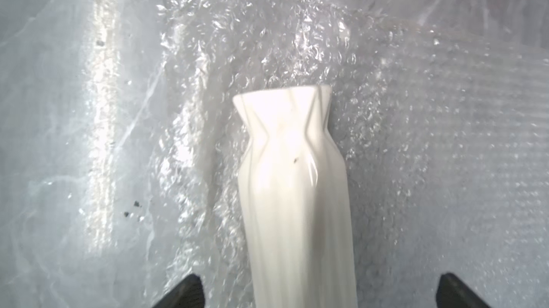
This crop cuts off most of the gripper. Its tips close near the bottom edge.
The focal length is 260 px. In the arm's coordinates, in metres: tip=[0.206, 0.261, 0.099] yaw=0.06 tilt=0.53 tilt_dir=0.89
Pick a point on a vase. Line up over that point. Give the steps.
Vase: pixel (300, 216)
Spot straight below the gripper: (288, 249)
Offset right in the image ≈ 0.005 m
Offset up in the image ≈ 0.016 m
Image right, in the arm's axes = (cos(yaw), sin(yaw)) = (cos(0.06), sin(0.06)) = (0.998, 0.060)
Image up, in the arm's axes = (-sin(yaw), cos(yaw)) = (-0.060, 0.998)
Move = offset right * image right + offset up * image up = 0.005 * (0.998, 0.060) + 0.016 * (-0.060, 0.998) = (0.004, 0.016) m
Goal = tip + move = (0.206, 0.261) + (0.004, 0.016) = (0.210, 0.277) m
Length of the move = sqrt(0.004^2 + 0.016^2) = 0.016 m
Lined up to begin with (within 0.02 m)? 0.016 < 0.02, so yes
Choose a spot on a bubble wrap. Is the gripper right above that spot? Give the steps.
Bubble wrap: pixel (451, 157)
Spot straight below the gripper: (288, 249)
Offset right in the image ≈ 0.164 m
Offset up in the image ≈ 0.028 m
Image right, in the arm's axes = (cos(yaw), sin(yaw)) = (cos(0.06), sin(0.06)) = (0.998, 0.060)
Image up, in the arm's axes = (-sin(yaw), cos(yaw)) = (-0.060, 0.998)
Move = offset right * image right + offset up * image up = 0.164 * (0.998, 0.060) + 0.028 * (-0.060, 0.998) = (0.162, 0.038) m
Goal = tip + move = (0.206, 0.261) + (0.162, 0.038) = (0.368, 0.299) m
Length of the move = sqrt(0.162^2 + 0.038^2) = 0.166 m
Lined up (within 0.02 m)? 0.166 >= 0.02, so no
